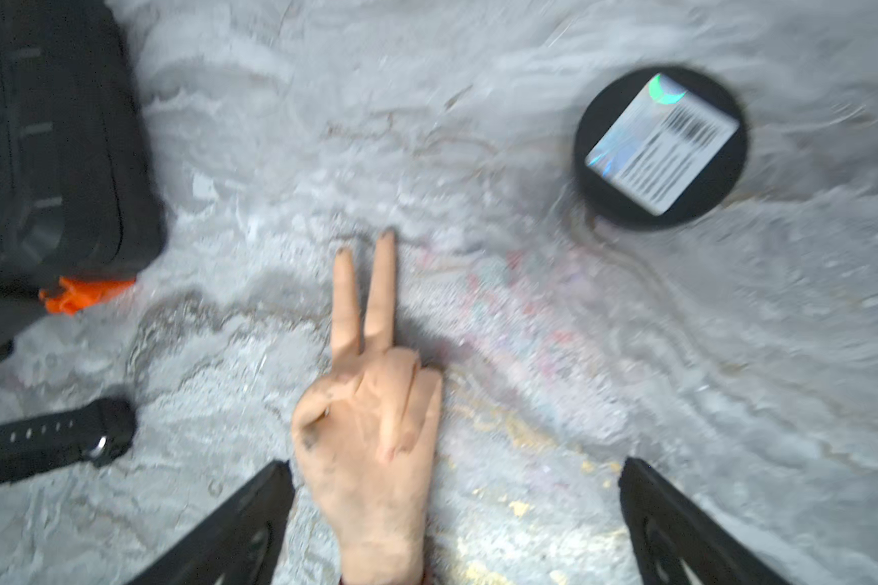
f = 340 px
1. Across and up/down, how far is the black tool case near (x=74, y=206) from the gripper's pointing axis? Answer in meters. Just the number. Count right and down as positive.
-0.276, -0.028
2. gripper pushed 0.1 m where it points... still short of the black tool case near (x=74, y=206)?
Yep.
